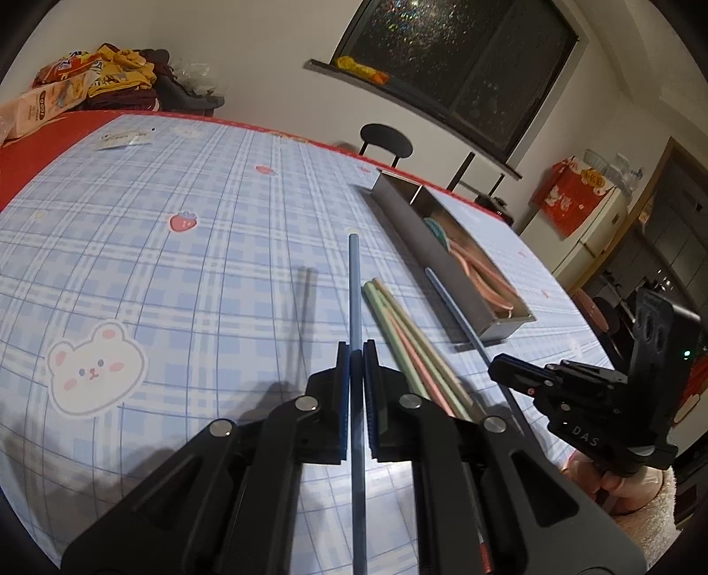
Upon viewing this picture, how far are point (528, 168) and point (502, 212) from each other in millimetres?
688

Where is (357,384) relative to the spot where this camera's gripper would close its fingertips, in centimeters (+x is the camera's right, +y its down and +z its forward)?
(0.2, 0.8, -2.1)

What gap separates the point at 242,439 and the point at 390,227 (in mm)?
313

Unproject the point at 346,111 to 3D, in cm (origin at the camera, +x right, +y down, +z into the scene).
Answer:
(-3.7, -80.8, 109.5)

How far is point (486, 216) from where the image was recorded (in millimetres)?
711

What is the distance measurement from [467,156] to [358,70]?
84.4cm

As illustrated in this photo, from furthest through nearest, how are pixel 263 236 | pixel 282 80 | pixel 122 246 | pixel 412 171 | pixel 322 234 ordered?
pixel 412 171, pixel 282 80, pixel 322 234, pixel 263 236, pixel 122 246

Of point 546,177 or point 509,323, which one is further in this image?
point 546,177

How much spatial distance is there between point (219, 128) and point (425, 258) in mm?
405

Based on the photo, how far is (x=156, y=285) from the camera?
0.468 feet

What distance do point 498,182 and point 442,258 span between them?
174.5 cm

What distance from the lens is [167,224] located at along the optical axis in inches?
7.15

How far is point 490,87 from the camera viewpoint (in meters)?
1.210

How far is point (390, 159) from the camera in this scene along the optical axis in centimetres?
130.6

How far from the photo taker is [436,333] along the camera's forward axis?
9.06 inches

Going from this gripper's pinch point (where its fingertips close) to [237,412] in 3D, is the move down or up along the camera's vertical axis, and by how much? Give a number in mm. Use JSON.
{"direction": "down", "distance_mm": 30}

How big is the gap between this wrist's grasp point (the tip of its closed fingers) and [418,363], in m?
0.078

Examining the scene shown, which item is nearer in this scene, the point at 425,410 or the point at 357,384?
the point at 425,410

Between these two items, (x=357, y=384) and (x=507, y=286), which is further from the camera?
(x=507, y=286)

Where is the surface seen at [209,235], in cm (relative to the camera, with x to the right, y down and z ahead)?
(-11.7, -3.9, 19.6)

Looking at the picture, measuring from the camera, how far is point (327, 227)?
278 mm

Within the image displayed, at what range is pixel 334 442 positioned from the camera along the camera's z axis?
0.220ft

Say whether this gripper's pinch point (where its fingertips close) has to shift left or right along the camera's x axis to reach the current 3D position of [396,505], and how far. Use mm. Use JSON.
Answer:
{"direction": "right", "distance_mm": 23}

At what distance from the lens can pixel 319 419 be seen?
0.075 m

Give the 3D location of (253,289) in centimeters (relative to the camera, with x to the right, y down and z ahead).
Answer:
(-6.9, 0.4, 17.8)

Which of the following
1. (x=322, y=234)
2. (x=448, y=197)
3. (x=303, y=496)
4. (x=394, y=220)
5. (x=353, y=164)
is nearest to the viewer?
(x=303, y=496)

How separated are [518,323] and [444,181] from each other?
4.926 ft
